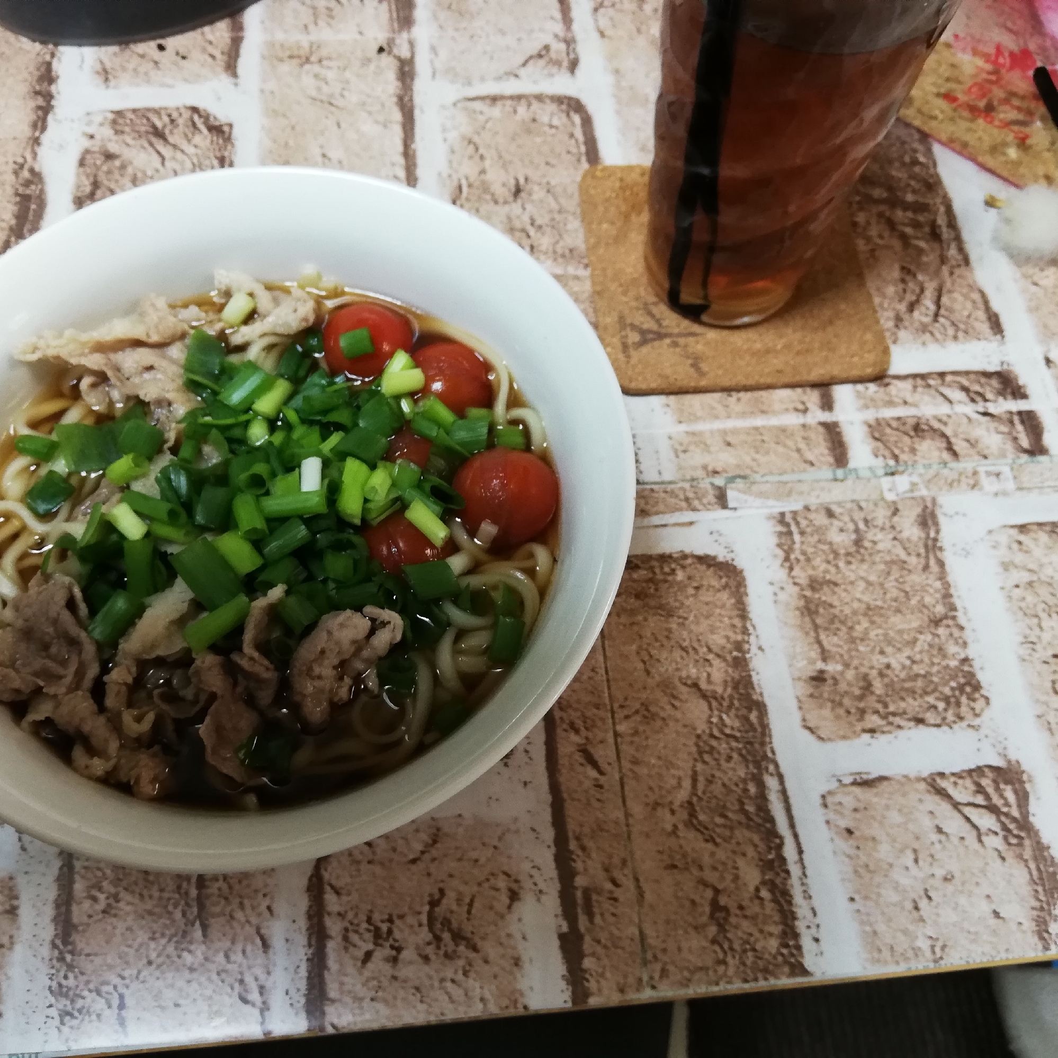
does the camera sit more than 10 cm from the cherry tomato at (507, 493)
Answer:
Yes.
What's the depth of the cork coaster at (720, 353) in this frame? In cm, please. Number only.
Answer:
38.5
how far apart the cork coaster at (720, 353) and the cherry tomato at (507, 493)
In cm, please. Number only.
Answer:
9.7
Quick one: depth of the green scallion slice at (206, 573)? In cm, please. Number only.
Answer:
31.2
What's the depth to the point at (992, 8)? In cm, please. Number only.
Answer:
45.6
